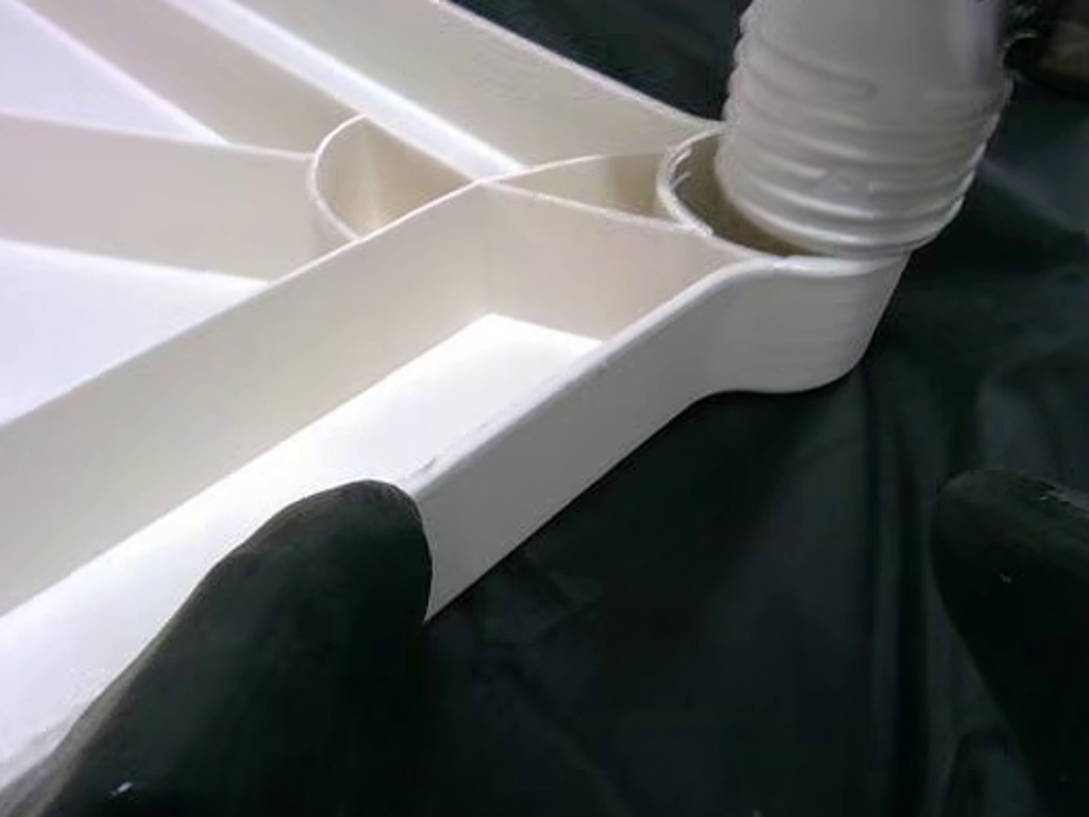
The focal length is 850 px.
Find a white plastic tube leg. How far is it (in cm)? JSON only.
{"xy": [868, 82], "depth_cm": 15.9}
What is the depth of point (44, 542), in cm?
14.7
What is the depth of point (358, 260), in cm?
17.1
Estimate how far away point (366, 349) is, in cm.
18.9
